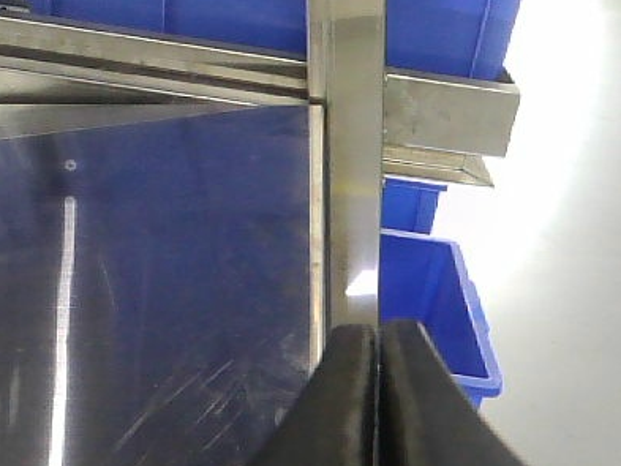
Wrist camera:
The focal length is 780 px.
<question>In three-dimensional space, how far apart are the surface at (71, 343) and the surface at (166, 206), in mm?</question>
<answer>148 mm</answer>
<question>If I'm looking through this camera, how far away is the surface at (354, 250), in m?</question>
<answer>0.735 m</answer>
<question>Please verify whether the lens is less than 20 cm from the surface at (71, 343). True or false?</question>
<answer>false</answer>
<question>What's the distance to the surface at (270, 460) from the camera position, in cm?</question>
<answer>8.3 cm</answer>
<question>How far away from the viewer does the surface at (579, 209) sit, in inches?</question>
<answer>85.4 in</answer>
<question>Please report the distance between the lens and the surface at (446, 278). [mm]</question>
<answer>1285 mm</answer>
